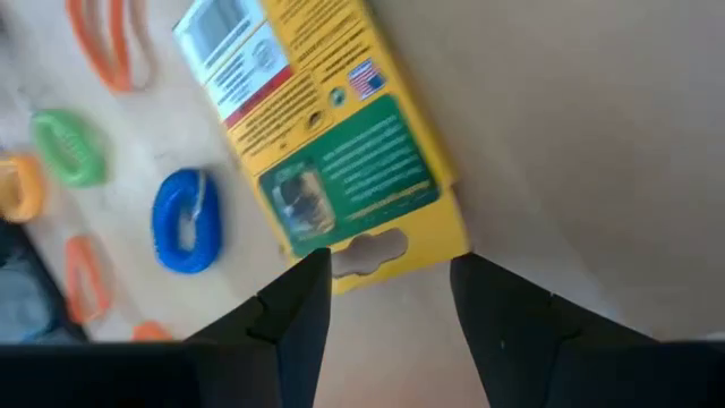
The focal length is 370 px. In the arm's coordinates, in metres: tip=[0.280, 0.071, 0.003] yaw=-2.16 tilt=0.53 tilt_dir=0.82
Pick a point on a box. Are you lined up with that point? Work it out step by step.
Box: pixel (346, 166)
Going straight down, the gripper lands at: (404, 258)
Gap right in the image ≈ -0.020 m
Gap up in the image ≈ 0.028 m
Image right, in the arm's axes = (cos(yaw), sin(yaw)) = (cos(-2.16), sin(-2.16)) = (-0.556, -0.831)
Image up, in the arm's axes = (-sin(yaw), cos(yaw)) = (0.831, -0.556)
Move = gap right * image right + gap up * image up = -0.020 * (-0.556, -0.831) + 0.028 * (0.831, -0.556) = (0.034, 0.001) m
Goal = tip + move = (0.280, 0.071) + (0.034, 0.001) = (0.314, 0.072) m
Distance to move = sqrt(0.034^2 + 0.001^2) = 0.034 m
Lined up (within 0.02 m)? 0.034 >= 0.02, so no
